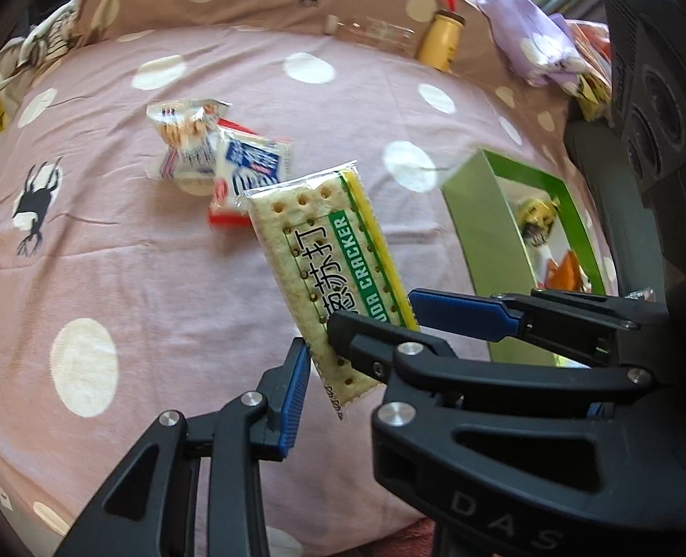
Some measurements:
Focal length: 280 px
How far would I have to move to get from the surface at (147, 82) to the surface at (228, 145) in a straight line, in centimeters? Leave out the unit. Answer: 18.3
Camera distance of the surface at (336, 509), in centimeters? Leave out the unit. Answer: 14.9
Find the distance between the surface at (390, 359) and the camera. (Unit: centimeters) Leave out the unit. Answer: 7.4
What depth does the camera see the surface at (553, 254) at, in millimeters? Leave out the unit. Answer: 320
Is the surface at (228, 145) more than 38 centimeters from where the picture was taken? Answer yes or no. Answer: No.
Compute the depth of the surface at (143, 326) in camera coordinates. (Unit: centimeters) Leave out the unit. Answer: 15.2
